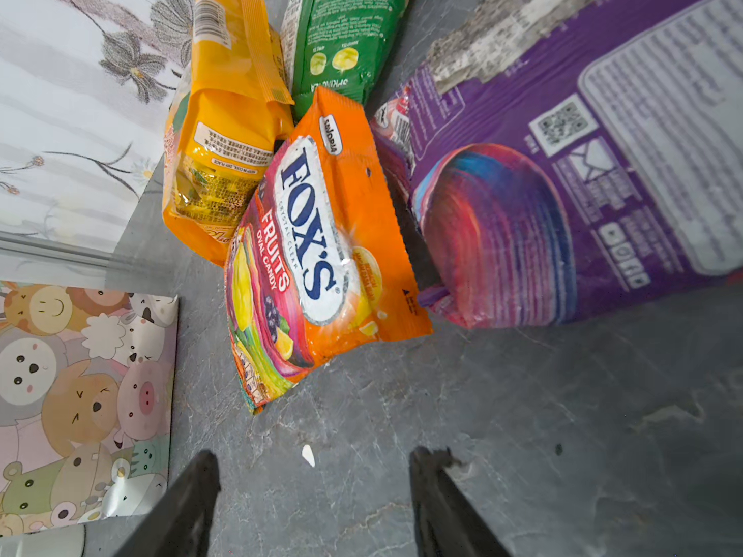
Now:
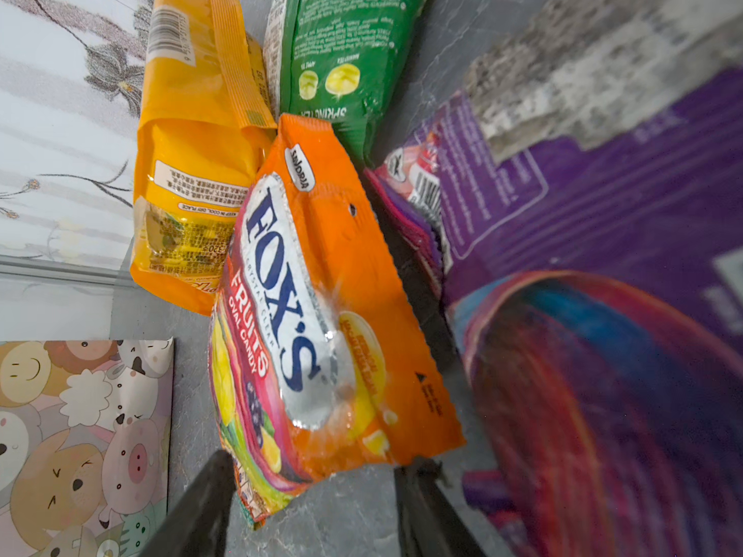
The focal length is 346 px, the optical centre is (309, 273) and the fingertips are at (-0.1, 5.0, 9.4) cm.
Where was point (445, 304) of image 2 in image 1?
[411, 195]
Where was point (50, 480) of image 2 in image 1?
[74, 399]
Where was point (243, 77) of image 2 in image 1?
[267, 61]
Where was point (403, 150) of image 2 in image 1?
[387, 104]
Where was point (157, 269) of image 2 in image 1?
[185, 215]
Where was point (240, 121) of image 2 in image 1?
[266, 96]
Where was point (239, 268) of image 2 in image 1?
[271, 208]
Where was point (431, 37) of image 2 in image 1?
[410, 33]
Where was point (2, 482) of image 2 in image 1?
[35, 395]
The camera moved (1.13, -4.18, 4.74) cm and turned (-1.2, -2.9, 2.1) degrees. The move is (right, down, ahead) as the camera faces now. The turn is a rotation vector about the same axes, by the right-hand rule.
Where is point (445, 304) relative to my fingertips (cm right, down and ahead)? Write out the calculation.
Match in image 1: (411, 195)
Lens distortion: small
Without the rotation = (411, 195) rotated by (1.2, 2.9, -2.1) degrees = (428, 182)
Parallax in y = 182 - 304 = -122 px
Pixels from centre = 182 - 273 = -91 px
Depth = (focal length * move down - pixels from centre * move ahead) / parallax = (346 * (-4.18) - (-91) * 4.74) / (-122) = (-1446.28 - (-431.34)) / (-122) = -1014.94 / (-122) = 8.3 cm
Right of the camera = (x - centre x) * depth / focal length = (445 - 309) * 8.3 / 346 = 3.3 cm
Down from the camera = (y - centre y) * depth / focal length = (304 - 273) * 8.3 / 346 = 0.7 cm
Offset = (right, down, depth) - fingertips = (3.3, 0.7, 8.3) - (-0.1, 5.0, 9.4) = (3.4, -4.3, -1.1) cm
Between the fingers? no
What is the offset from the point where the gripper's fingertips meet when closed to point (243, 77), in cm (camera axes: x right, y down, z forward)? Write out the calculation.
Match in image 1: (267, 61)
Lens distortion: small
Without the rotation = (267, 61) rotated by (1.2, 2.9, -2.1) degrees = (276, 53)
Parallax in x = 276 - 243 = 33 px
Pixels from centre = 276 - 309 = -33 px
Depth = (focal length * move right - pixels from centre * move ahead) / parallax = (346 * 1.13 - (-33) * 4.74) / 33 = (390.98 - (-156.42)) / 33 = 547.4 / 33 = 16.6 cm
Right of the camera: about -3.2 cm
Down from the camera: about -8.8 cm
Offset = (right, down, depth) - fingertips = (-3.2, -8.8, 16.6) - (-0.1, 5.0, 9.4) = (-3.1, -13.8, 7.2) cm
Between the fingers? no
